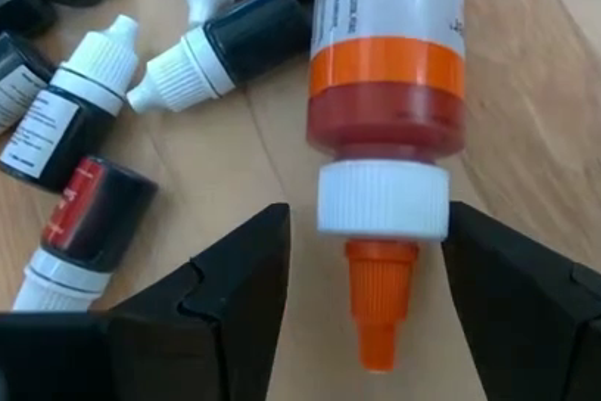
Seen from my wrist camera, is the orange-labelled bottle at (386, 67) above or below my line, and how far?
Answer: Up 3.8 centimetres
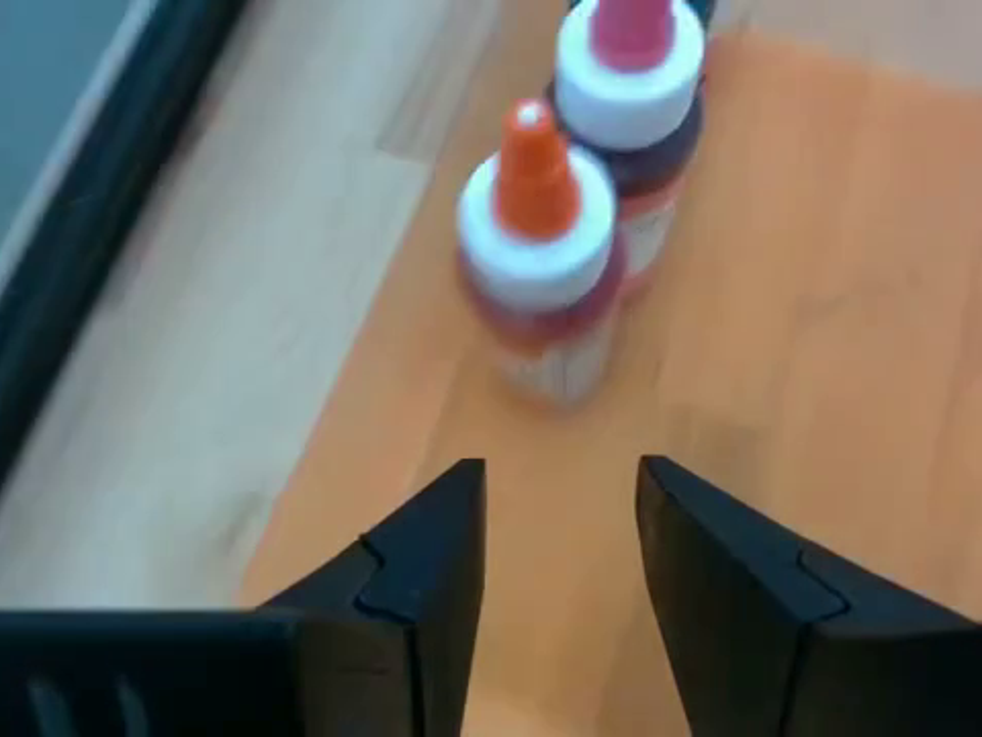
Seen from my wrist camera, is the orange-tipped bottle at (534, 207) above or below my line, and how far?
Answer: Up 4.3 centimetres
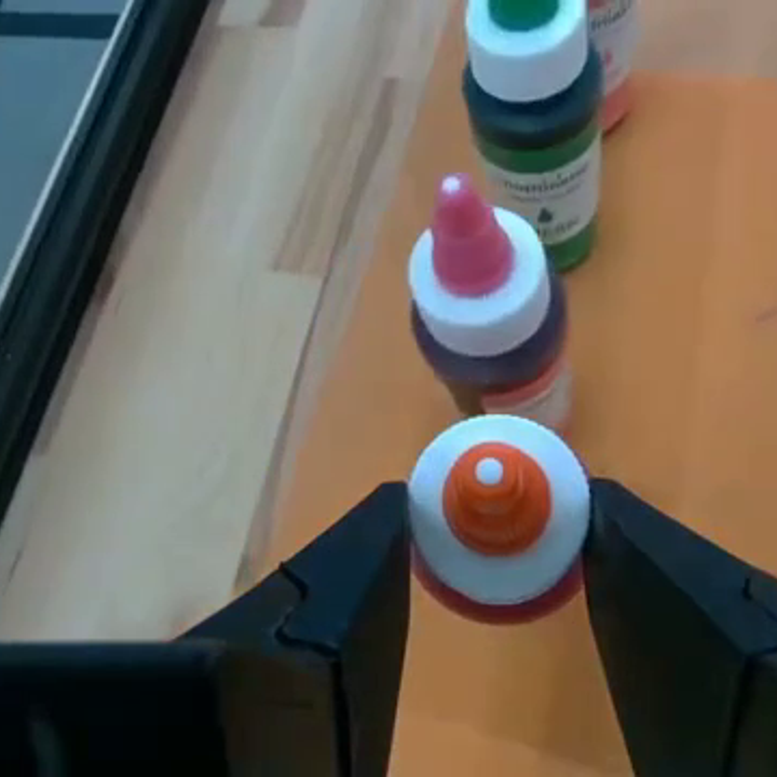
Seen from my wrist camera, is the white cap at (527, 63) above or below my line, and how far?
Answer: Up 7.2 centimetres
